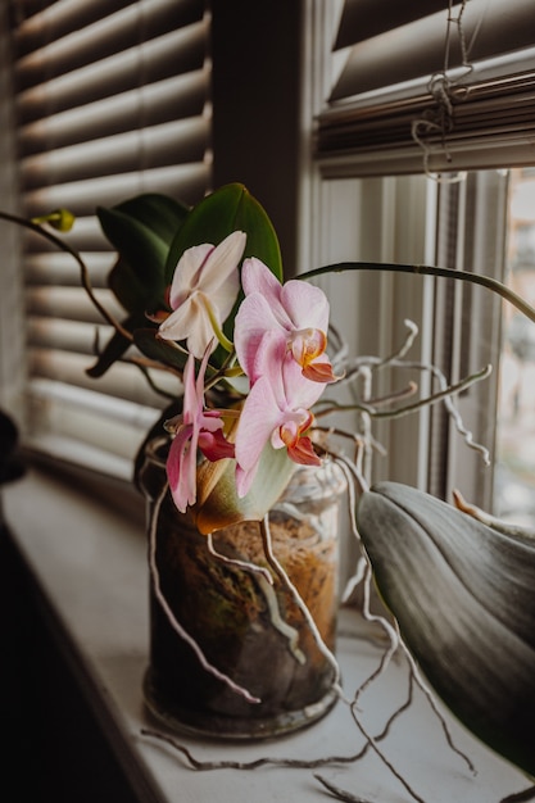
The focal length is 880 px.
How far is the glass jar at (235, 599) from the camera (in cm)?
69.2
